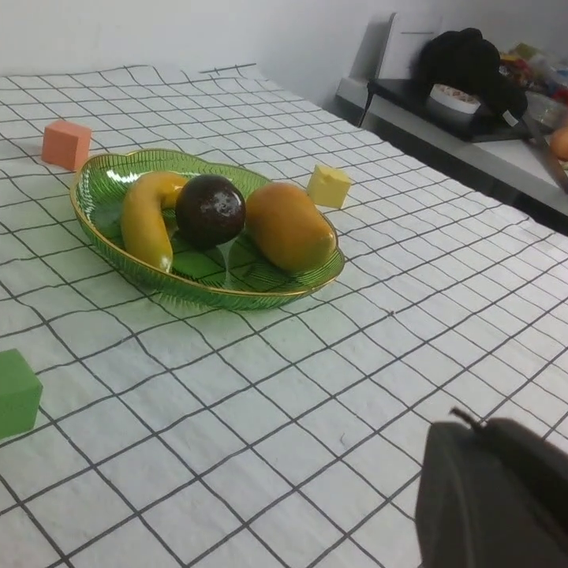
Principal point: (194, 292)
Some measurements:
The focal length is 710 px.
camera frame is x right, y down, z forward. where is the yellow banana, in cm? (-3.8, -9.2, 64.7)
